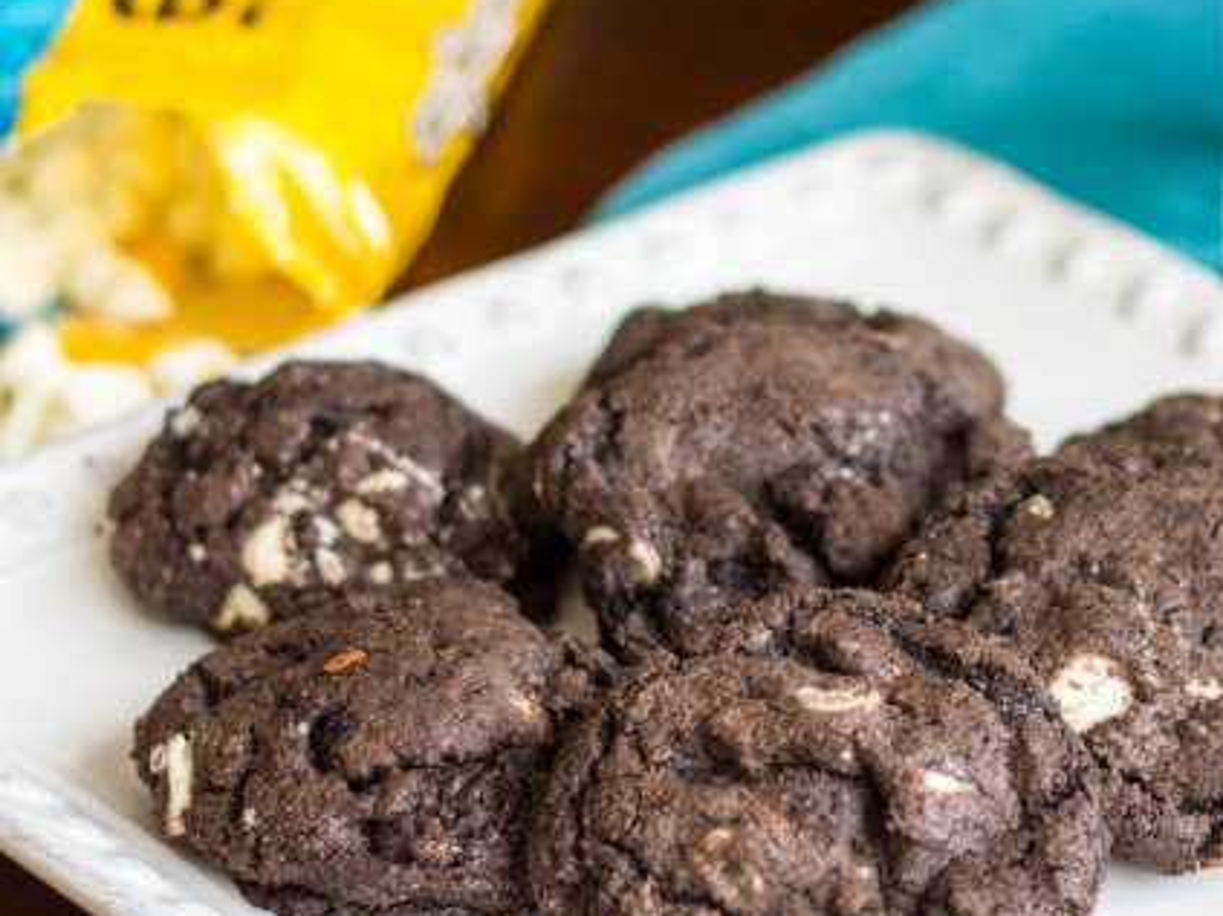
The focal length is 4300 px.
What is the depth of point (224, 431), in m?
0.614
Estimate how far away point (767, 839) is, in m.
0.516
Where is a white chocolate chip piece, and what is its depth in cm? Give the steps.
Pixel: (174, 781)
Edge pixels: (174, 735), (174, 836)
Apparent span = 836 - 735 = 101 px
True span ≈ 1.3 cm
Depth = focal length * true span / apparent span = 4300 * 1.3 / 101 = 55.3 cm
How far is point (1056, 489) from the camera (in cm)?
57.4
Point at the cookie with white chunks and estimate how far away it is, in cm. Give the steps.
Pixel: (819, 833)
Edge pixels: (536, 879), (1091, 793)
Apparent span = sqrt((1091 - 536)^2 + (879 - 793)^2) = 562 px
True span ≈ 6.8 cm
Depth = focal length * true span / apparent span = 4300 * 6.8 / 562 = 52.0 cm
